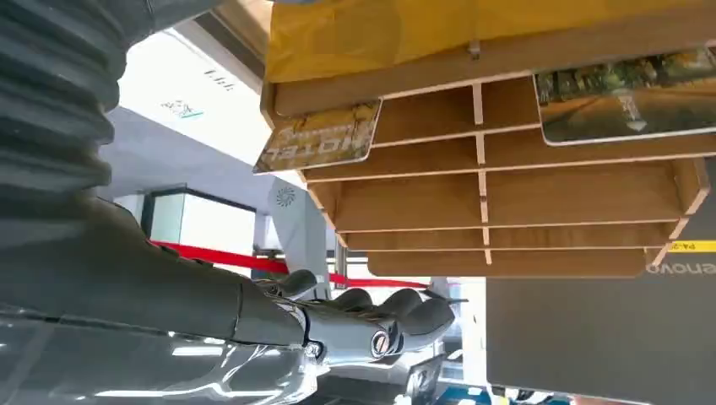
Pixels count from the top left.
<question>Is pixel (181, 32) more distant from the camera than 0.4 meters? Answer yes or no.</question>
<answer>no</answer>
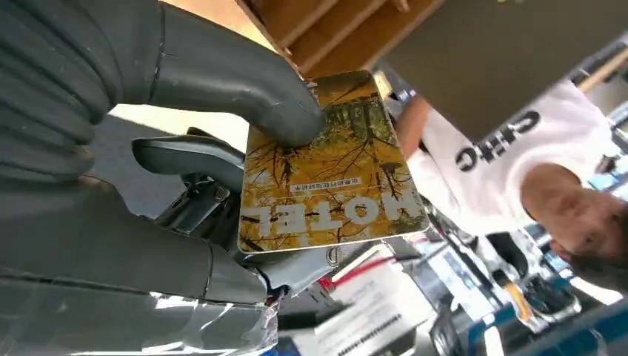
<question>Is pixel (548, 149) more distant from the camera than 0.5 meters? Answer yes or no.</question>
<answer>yes</answer>
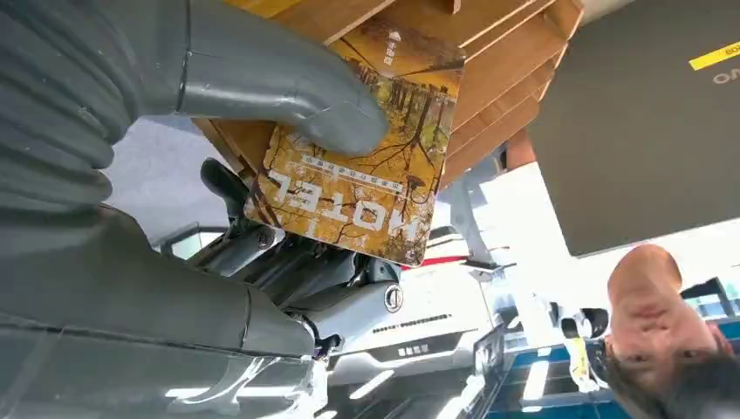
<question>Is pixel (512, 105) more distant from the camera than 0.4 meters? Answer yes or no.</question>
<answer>no</answer>
